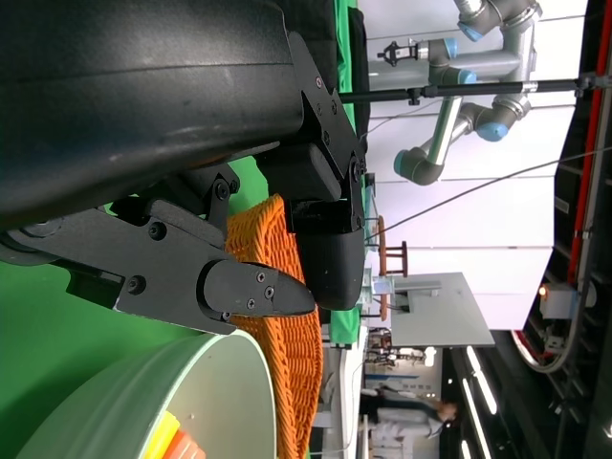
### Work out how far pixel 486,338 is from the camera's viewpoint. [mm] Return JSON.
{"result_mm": 1336}

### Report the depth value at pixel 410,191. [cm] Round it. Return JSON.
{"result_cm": 213}

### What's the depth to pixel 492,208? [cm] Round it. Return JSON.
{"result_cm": 212}

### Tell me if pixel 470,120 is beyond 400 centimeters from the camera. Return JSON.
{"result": false}

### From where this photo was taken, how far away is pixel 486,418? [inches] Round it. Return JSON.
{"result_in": 219}

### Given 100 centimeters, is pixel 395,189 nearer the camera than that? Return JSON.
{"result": false}

